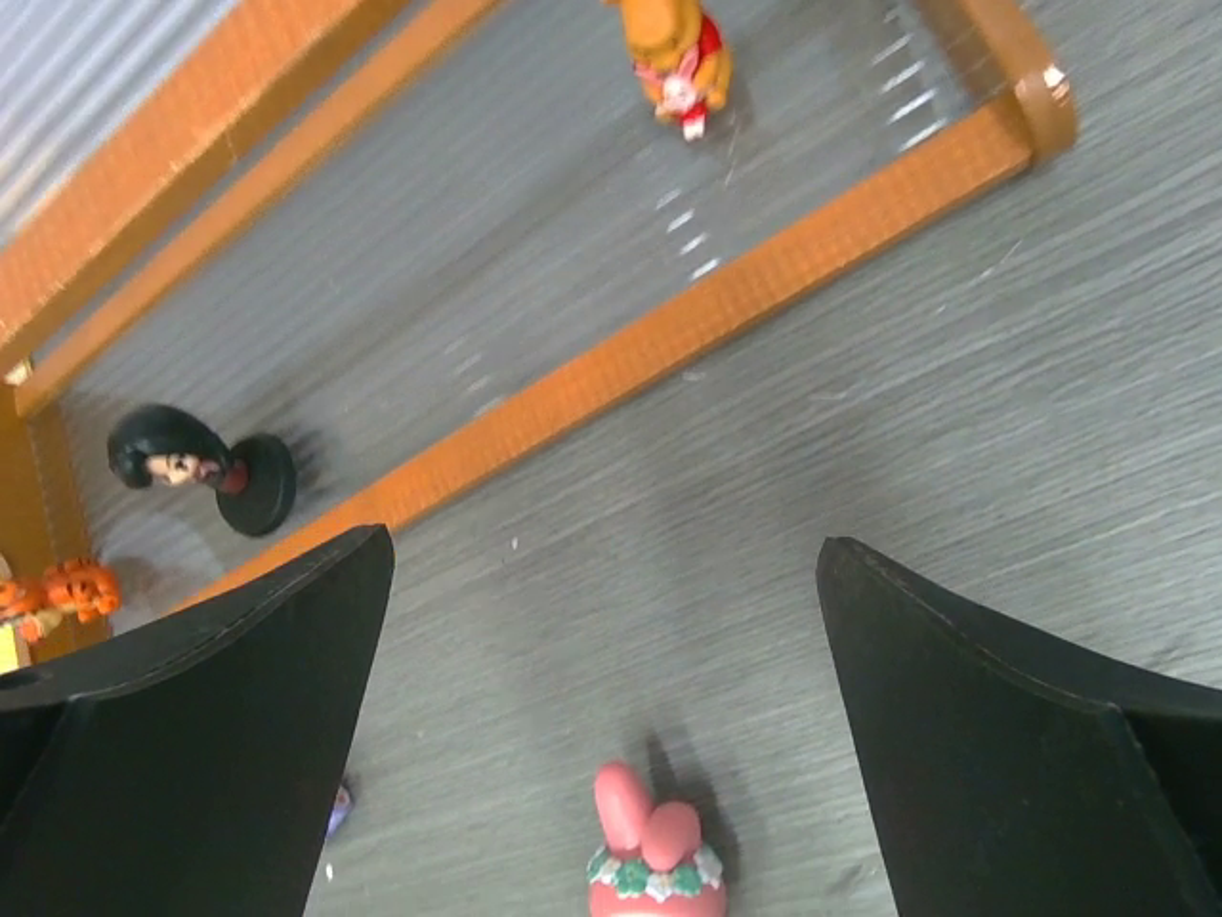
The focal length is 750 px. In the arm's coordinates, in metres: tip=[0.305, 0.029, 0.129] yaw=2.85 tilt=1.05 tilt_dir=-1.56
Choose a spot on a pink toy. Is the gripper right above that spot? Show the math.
Pink toy: pixel (655, 868)
Going straight down, the gripper lands at: (761, 542)
Offset right in the picture ≈ -0.025 m
Offset up in the picture ≈ -0.097 m
Picture right, in the arm's axes = (cos(yaw), sin(yaw)) = (cos(2.85), sin(2.85)) = (-0.958, 0.287)
Picture up, in the arm's axes = (-sin(yaw), cos(yaw)) = (-0.287, -0.958)
Move = offset right · picture right + offset up · picture up = -0.025 · (-0.958, 0.287) + (-0.097) · (-0.287, -0.958) = (0.052, 0.086) m
New position = tip + move = (0.305, 0.029) + (0.052, 0.086) = (0.357, 0.115) m
Distance to move = √(0.052² + 0.086²) = 0.100 m
Lined up (within 0.02 m)? 0.100 ≥ 0.02, so no
